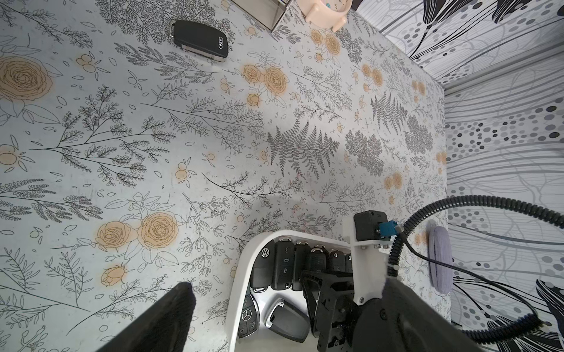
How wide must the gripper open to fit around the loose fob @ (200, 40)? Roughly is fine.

My estimate is 4 cm.

